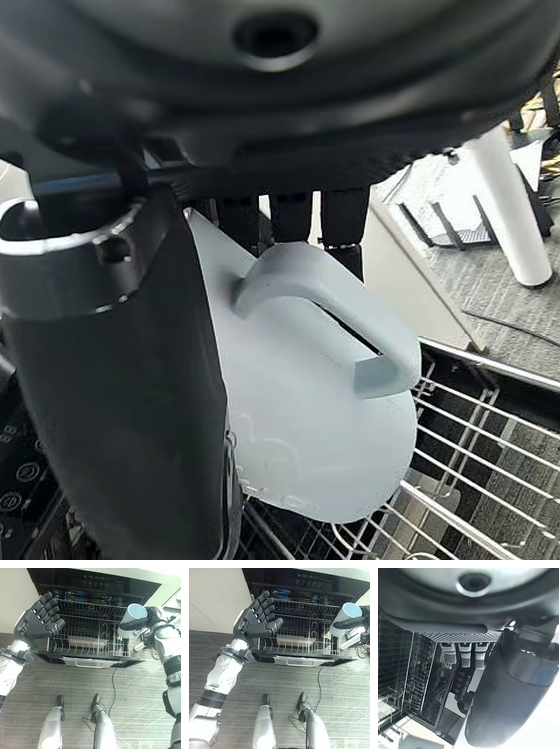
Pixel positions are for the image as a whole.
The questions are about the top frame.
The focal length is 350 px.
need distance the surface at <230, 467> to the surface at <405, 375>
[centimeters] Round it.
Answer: 6 centimeters
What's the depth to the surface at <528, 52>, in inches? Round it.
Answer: 2 inches
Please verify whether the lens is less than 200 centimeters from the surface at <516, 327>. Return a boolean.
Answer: true
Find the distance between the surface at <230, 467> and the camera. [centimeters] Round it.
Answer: 9 centimeters
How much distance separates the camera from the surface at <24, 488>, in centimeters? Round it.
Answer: 22 centimeters
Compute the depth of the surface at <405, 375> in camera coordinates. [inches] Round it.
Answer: 5 inches
